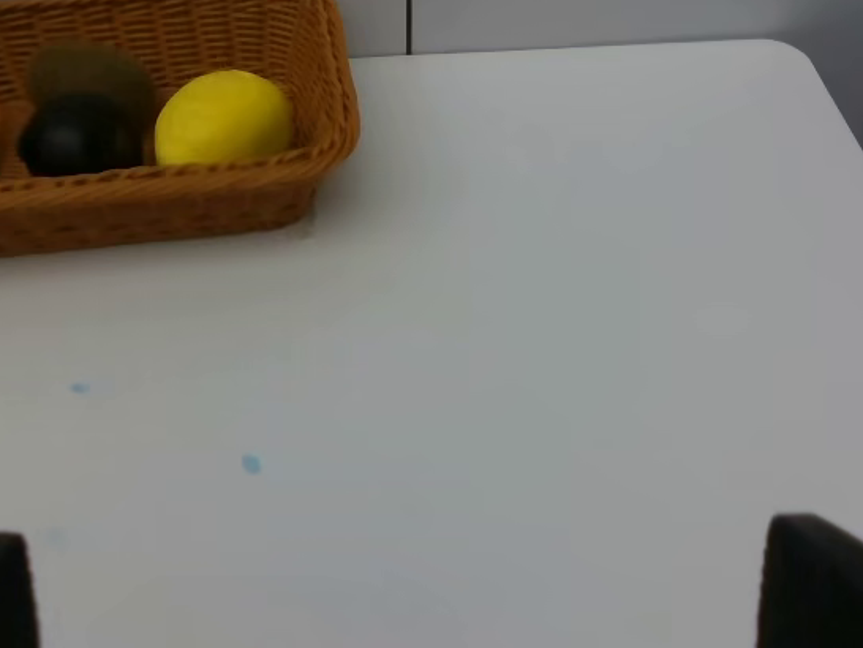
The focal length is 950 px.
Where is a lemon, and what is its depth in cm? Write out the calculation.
Position in the image: (229, 114)
Edge pixels: (157, 124), (292, 109)
Span in the image = sqrt((292 - 157)^2 + (124 - 109)^2) = 136 px
Actual span ≈ 7.6 cm
Distance = focal length * actual span / span in the image = 950 * 7.6 / 136 = 53.1 cm
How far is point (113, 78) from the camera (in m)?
0.58
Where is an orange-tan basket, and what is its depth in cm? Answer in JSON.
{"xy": [275, 27], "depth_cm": 62.4}
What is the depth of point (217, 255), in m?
0.55
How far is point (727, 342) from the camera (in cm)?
48.8
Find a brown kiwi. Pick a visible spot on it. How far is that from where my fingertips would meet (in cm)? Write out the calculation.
Where the fingertips would meet: pixel (403, 575), depth ≈ 12.0 cm
Brown kiwi: pixel (68, 67), depth ≈ 58.4 cm
Forward = object depth - fingertip depth = 58.4 - 12.0 = 46.4 cm
Right of the fingertips ≈ -18.6 cm
Down from the fingertips ≈ -19.1 cm
Total distance = sqrt(forward^2 + right^2 + down^2) = sqrt(46.4^2 + (-18.6)^2 + (-19.1)^2) = 53.5 cm
